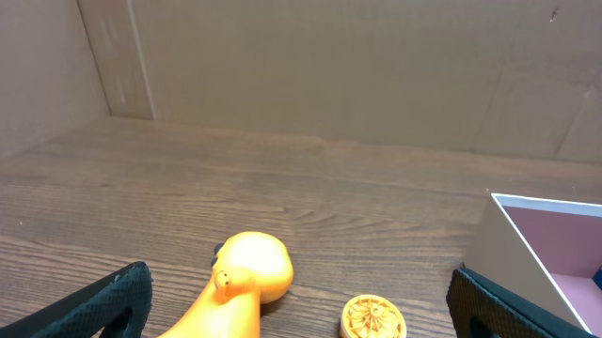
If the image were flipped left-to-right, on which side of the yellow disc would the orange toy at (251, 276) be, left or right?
right
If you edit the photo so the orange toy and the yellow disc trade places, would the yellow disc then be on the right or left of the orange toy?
left
